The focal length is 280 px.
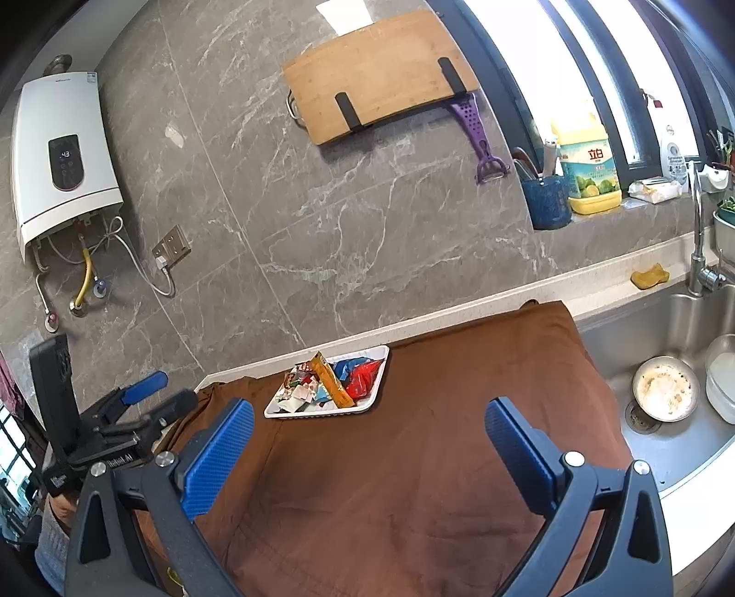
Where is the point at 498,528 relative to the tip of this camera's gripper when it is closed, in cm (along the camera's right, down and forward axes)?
(14.4, 20.6, 8.7)

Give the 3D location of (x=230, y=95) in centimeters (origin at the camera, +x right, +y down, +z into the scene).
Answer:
(-33.5, -52.3, 44.6)

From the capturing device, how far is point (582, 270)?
0.490 metres

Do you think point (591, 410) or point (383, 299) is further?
point (383, 299)

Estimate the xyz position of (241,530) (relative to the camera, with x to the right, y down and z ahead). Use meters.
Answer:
(-0.220, 0.372, 0.327)

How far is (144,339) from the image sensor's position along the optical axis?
67.3cm

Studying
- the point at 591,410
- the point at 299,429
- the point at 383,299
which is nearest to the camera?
the point at 591,410

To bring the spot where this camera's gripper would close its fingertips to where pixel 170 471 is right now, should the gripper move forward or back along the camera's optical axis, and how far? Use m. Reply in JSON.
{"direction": "back", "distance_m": 0.072}

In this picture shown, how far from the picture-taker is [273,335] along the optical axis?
73.7 cm

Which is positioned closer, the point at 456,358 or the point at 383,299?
the point at 456,358

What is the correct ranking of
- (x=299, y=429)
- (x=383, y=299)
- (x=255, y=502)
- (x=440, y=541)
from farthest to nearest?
(x=383, y=299) → (x=299, y=429) → (x=255, y=502) → (x=440, y=541)

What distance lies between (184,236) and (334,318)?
49.0cm

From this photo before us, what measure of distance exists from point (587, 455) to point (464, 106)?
58.5cm

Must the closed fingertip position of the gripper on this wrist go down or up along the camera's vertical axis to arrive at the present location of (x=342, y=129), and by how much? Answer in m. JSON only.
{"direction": "up", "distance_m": 0.380}

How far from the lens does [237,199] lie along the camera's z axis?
0.569 m

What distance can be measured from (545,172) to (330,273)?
529mm

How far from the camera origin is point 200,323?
769mm

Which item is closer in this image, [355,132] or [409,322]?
[355,132]

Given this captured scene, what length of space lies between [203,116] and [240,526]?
903 mm

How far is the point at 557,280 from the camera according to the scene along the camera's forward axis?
1.671ft

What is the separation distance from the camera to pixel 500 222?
1.638 feet

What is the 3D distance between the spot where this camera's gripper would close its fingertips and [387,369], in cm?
48.0

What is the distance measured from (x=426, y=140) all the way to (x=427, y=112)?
0.061 metres

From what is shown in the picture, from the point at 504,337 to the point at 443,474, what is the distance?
12.01 inches

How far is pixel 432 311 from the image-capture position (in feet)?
2.035

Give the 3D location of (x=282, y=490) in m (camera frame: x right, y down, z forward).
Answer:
(-0.154, 0.311, 0.397)

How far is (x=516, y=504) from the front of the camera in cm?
23.4
